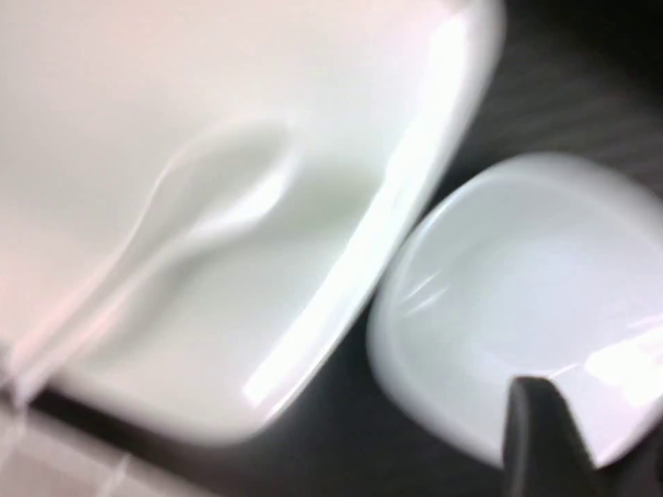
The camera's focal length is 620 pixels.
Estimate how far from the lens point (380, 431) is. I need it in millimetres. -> About 291 millimetres.
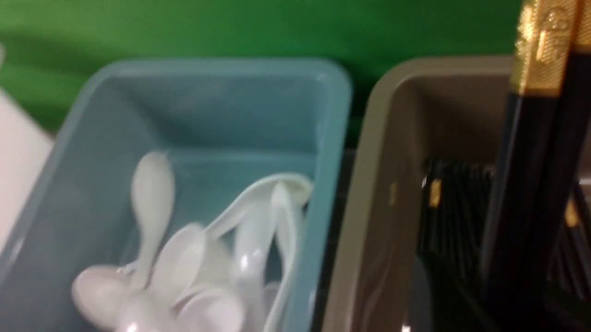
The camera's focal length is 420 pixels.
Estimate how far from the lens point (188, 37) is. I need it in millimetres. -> About 319 millimetres.
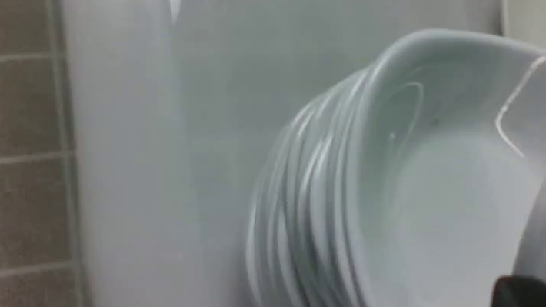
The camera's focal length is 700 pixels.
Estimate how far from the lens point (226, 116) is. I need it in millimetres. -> About 350 millimetres.
